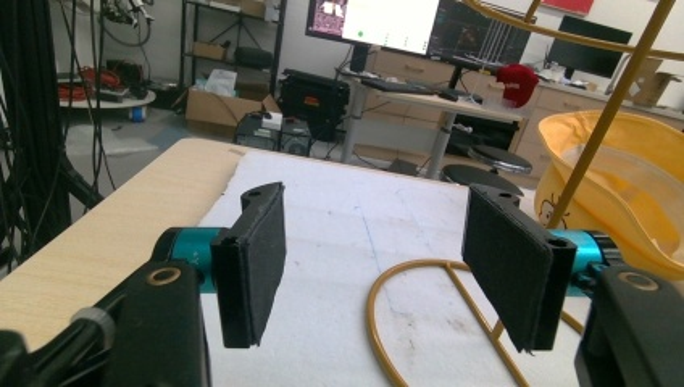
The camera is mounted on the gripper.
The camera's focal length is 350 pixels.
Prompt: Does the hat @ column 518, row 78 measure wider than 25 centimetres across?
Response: No.

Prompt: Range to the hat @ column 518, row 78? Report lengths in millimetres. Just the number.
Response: 1644

